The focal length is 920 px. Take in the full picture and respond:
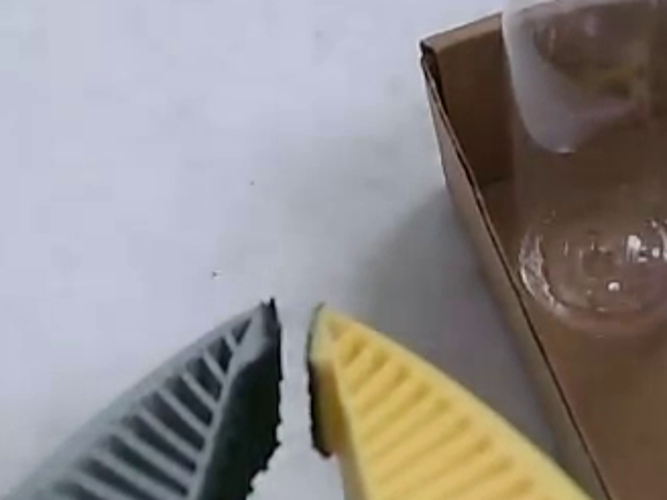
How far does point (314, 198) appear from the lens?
24.3cm

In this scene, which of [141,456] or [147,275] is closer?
[141,456]

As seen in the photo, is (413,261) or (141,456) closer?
(141,456)

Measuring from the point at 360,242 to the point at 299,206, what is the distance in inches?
0.84

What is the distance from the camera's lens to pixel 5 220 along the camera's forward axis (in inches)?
10.48

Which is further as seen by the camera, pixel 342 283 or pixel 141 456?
pixel 342 283

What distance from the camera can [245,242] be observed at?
9.61 inches

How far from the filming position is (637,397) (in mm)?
219

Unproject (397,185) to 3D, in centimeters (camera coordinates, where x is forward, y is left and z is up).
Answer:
(23.8, -1.7, 1.7)

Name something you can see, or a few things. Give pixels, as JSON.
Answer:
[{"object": "cardboard box", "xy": [489, 216]}]

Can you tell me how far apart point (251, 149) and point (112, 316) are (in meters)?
0.058

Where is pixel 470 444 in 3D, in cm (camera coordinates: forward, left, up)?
(10.9, -1.6, -2.2)

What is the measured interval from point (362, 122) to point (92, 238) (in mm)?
82

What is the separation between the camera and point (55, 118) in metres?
0.280

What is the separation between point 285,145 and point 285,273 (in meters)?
0.039

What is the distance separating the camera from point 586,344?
0.228 meters

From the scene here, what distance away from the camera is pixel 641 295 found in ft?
0.736

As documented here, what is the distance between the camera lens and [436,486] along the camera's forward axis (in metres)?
0.103
